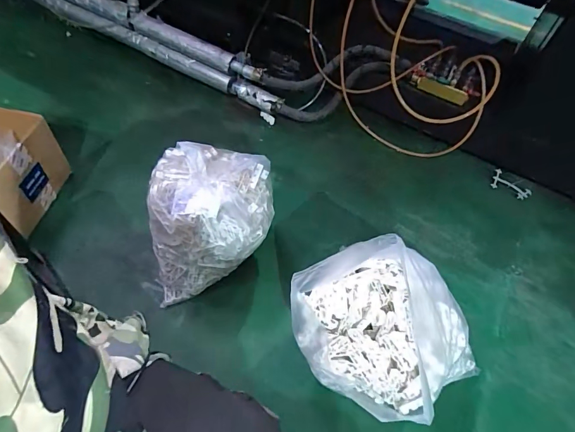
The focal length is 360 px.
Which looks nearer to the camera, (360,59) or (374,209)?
(374,209)

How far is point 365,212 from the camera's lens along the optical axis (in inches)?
47.32

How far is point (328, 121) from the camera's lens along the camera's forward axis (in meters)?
1.422

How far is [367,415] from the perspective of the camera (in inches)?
30.97

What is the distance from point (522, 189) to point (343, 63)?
0.811 metres

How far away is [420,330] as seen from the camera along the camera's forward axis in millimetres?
708

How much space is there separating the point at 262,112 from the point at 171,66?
17.95 inches

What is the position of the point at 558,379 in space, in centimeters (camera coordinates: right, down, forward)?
(68.9, 41.7, 91.7)

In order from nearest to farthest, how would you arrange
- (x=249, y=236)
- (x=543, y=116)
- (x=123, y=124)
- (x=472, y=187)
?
(x=249, y=236) < (x=543, y=116) < (x=472, y=187) < (x=123, y=124)

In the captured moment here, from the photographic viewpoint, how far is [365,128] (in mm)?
1439

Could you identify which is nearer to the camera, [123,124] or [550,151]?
[550,151]

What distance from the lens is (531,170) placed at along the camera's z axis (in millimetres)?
1307

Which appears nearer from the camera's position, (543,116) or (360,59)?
(543,116)

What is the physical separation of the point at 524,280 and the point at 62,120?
5.665 feet

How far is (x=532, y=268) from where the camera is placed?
1.133 m

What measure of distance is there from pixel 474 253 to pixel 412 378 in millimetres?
590

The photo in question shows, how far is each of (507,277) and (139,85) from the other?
1571 millimetres

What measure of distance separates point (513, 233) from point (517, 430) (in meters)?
0.614

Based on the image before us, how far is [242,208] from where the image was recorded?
2.694 feet

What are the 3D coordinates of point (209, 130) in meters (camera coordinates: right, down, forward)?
(-0.300, -0.330, 1.384)

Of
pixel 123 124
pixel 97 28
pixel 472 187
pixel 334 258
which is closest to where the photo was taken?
pixel 334 258

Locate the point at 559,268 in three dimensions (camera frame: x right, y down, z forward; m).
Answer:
(0.862, 0.168, 1.141)

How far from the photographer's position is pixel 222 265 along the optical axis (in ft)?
2.951
